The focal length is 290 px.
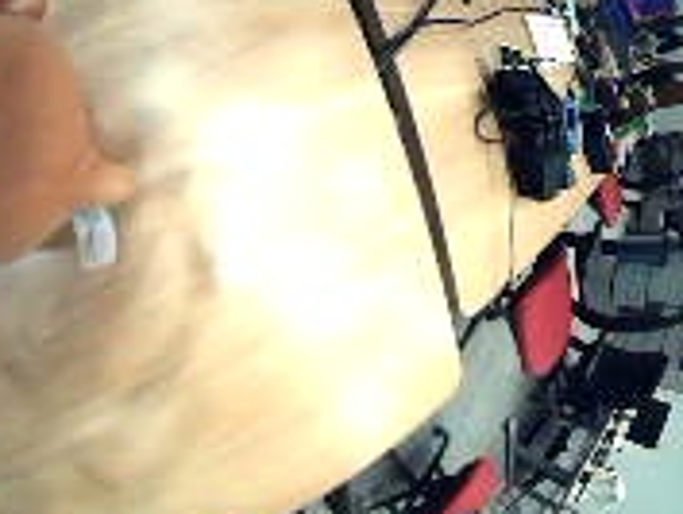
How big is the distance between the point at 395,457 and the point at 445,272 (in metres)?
1.402

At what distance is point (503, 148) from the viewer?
0.370m

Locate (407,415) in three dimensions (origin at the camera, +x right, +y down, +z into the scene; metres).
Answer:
(0.067, 0.166, 0.282)

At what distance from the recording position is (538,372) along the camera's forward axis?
992mm

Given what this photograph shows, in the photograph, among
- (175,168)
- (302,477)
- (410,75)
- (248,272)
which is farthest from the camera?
(410,75)

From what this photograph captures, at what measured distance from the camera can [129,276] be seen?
0.509ft

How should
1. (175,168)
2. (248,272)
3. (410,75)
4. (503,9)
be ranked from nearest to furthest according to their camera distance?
(175,168) < (248,272) < (410,75) < (503,9)

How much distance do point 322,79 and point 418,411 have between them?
32.8 cm

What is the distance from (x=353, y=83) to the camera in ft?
0.657

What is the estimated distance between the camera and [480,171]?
351 mm

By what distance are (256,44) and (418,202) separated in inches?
7.13

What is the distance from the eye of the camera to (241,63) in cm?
16.2

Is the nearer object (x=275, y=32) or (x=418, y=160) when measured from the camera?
(x=275, y=32)

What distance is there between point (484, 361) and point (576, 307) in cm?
66.2

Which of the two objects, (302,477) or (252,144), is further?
(302,477)

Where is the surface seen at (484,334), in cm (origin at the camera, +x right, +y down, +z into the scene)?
(80.6, 45.4, 153.5)

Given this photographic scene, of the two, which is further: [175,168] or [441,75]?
[441,75]

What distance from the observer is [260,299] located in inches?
7.70

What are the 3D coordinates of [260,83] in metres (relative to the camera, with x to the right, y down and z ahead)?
(-0.056, -0.116, 0.171)

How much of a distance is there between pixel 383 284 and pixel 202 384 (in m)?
0.158

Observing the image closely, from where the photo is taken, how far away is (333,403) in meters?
0.236

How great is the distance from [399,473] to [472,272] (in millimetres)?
1580

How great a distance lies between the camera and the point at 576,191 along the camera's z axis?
523mm
